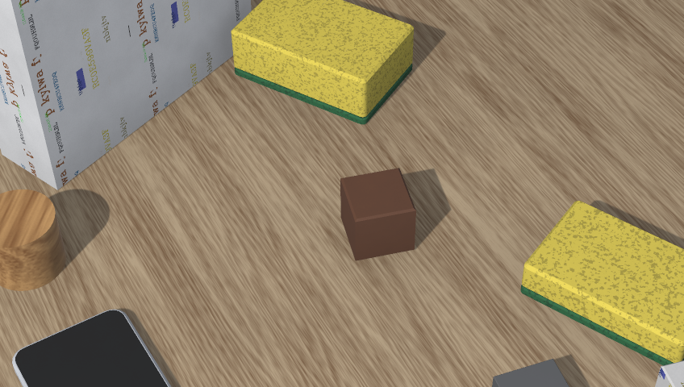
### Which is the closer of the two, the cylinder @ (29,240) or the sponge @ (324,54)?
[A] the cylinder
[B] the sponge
[A] the cylinder

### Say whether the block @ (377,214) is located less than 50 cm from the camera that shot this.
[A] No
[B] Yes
[A] No

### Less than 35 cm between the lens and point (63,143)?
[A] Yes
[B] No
[B] No

